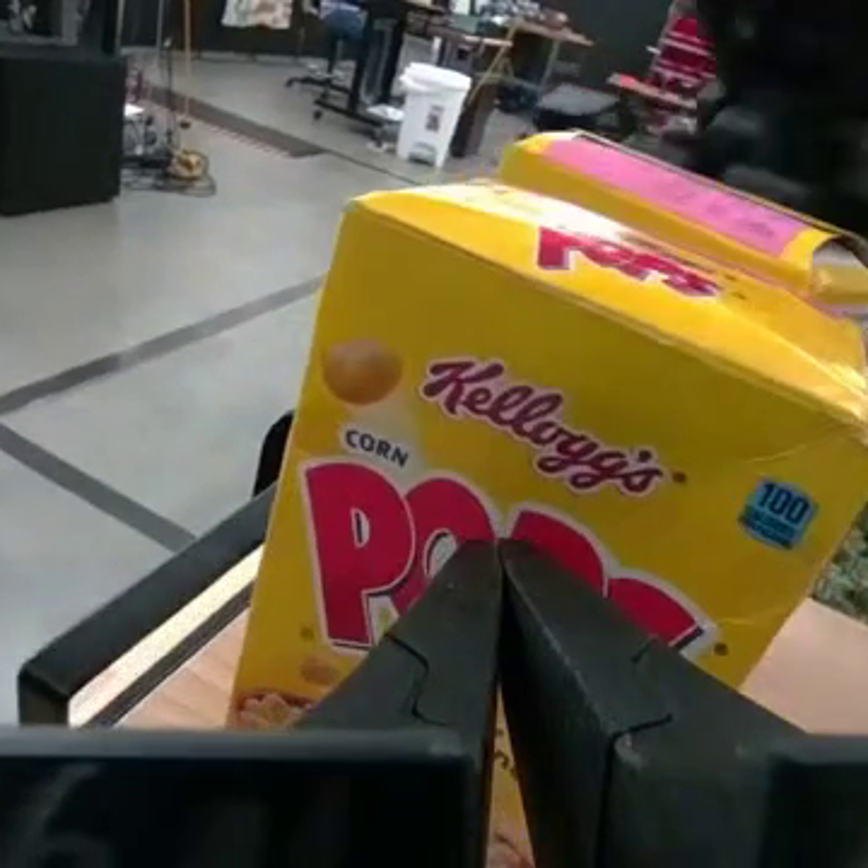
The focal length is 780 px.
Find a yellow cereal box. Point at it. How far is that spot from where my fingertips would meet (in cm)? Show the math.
Where the fingertips would meet: pixel (504, 577), depth ≈ 11.0 cm
Yellow cereal box: pixel (579, 396), depth ≈ 9.5 cm
Forward = object depth - fingertip depth = 9.5 - 11.0 = -1.5 cm
Right of the fingertips ≈ 0.8 cm
Down from the fingertips ≈ -2.4 cm
Straight-line distance = sqrt(forward^2 + right^2 + down^2) = sqrt((-1.5)^2 + 0.8^2 + (-2.4)^2) = 2.9 cm
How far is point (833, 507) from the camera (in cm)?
8.5
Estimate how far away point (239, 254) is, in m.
3.101
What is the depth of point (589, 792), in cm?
6.5
